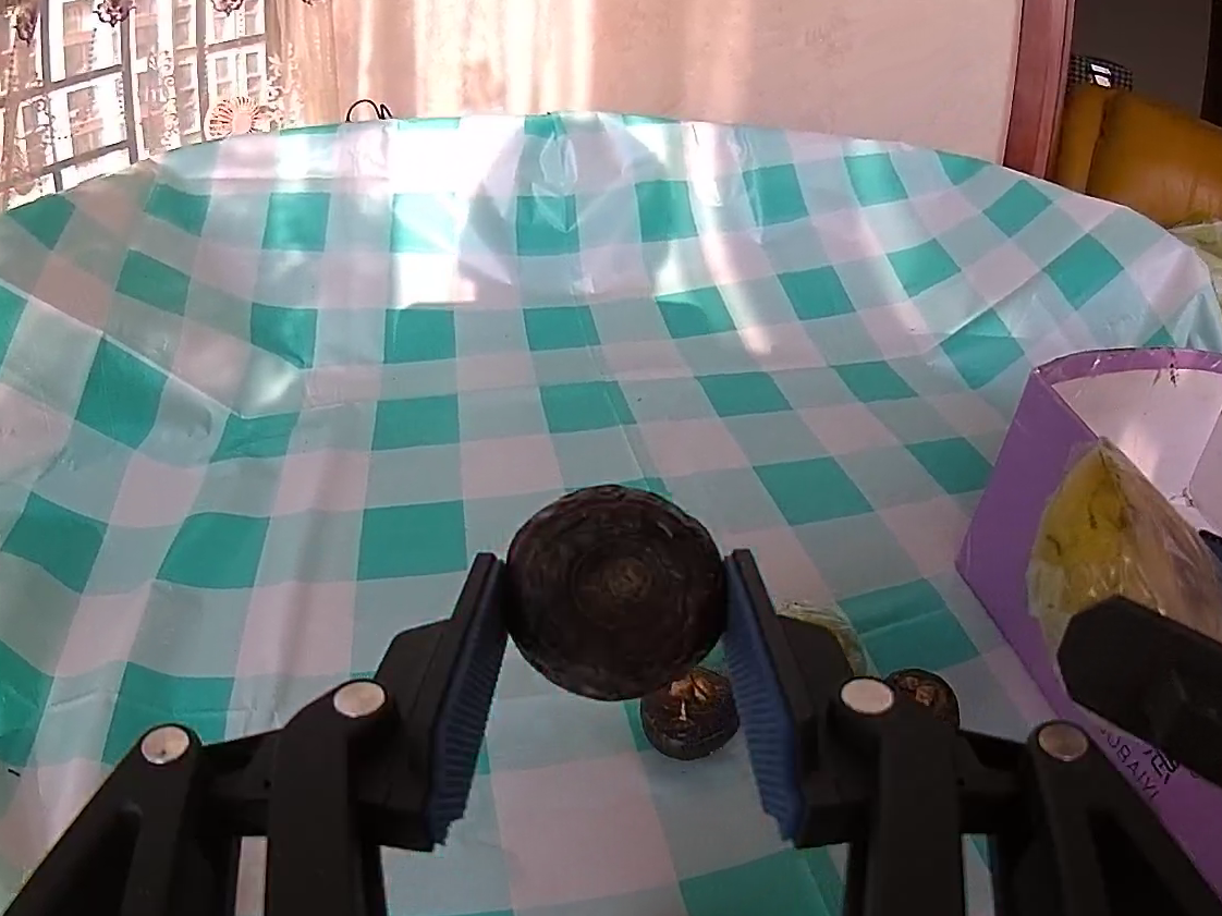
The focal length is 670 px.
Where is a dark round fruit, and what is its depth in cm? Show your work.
Position in the image: (610, 573)
Edges: (614, 486), (614, 699)
Apparent size = 699 − 486 = 213 px
Real size ≈ 3.8 cm
Distance = focal length × real size ÷ apparent size = 670 × 3.8 ÷ 213 = 12.0 cm
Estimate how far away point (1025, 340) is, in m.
0.47
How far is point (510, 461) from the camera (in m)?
0.40
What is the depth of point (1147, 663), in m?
0.07
